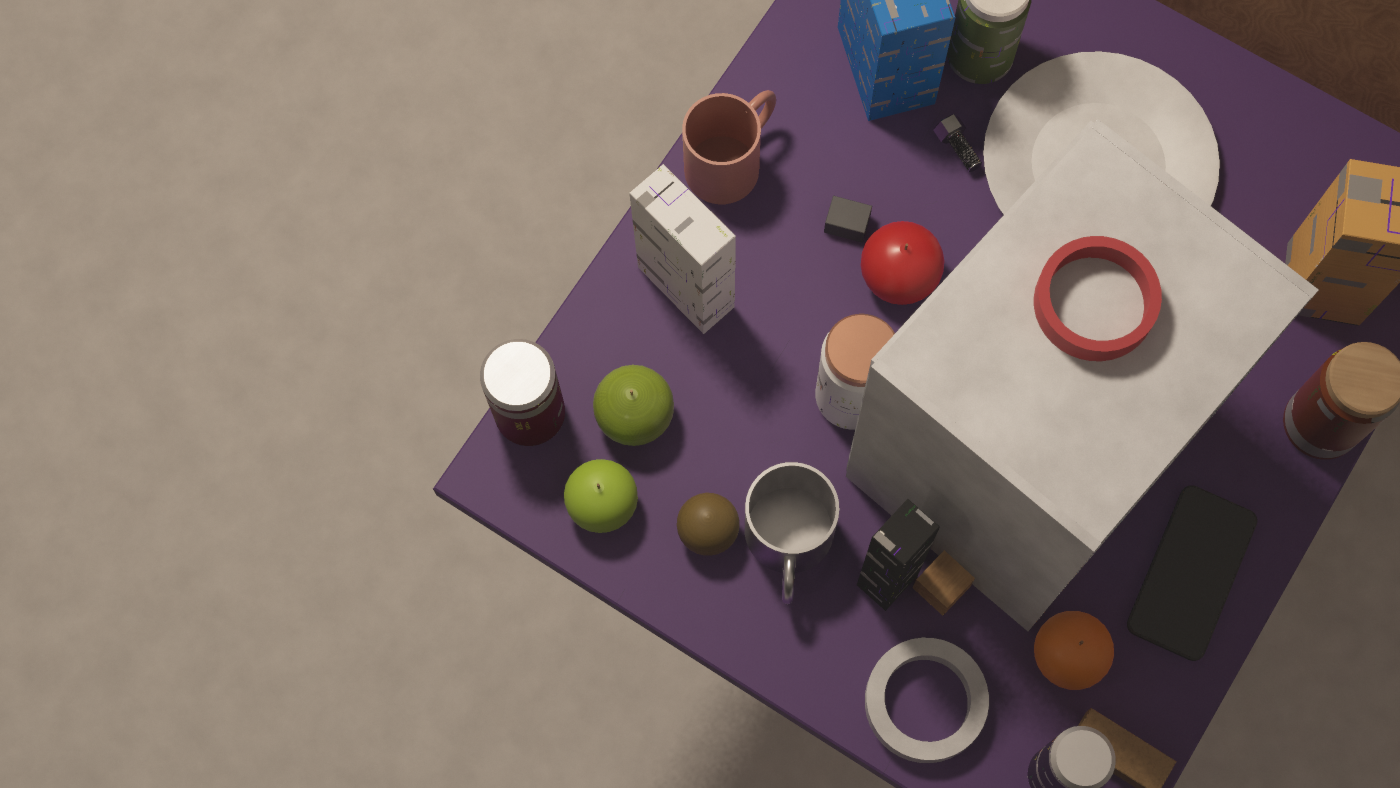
Need depth of the can at (523, 392) from the camera. I need it in feet. Answer in a sentence.
The depth is 5.6 feet.

The box at (1131, 753) is how far from the camera in feet? Tell me briefly.
About 5.6 feet from the camera.

Judging by depth only, is the spot at (299, 757) nearer to the viewer than the block at (847, 219)? Answer yes or no.
No.

distance camera the spot at (1191, 571)
I need it in feet. Answer in a sentence.
The depth is 5.8 feet.

From the camera, how far is the spot at (835, 329) in feet? Tell me briefly.
Somewhere near 5.6 feet.

What's the range from the camera to the spot at (1138, 146) in feet? Tell me briefly.
About 6.2 feet.

distance camera the spot at (1138, 289)
I need it in feet. Tell me briefly.
4.9 feet, roughly.

